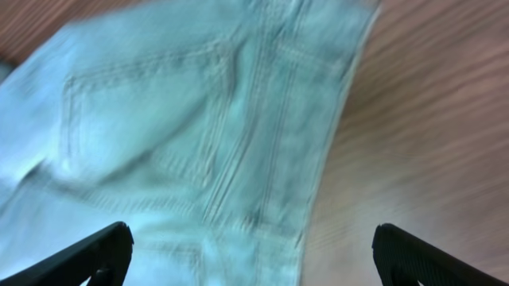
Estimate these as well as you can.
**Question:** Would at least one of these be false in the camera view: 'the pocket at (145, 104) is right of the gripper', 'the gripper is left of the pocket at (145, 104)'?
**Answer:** yes

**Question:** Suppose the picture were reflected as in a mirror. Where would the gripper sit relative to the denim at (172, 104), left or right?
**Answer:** left

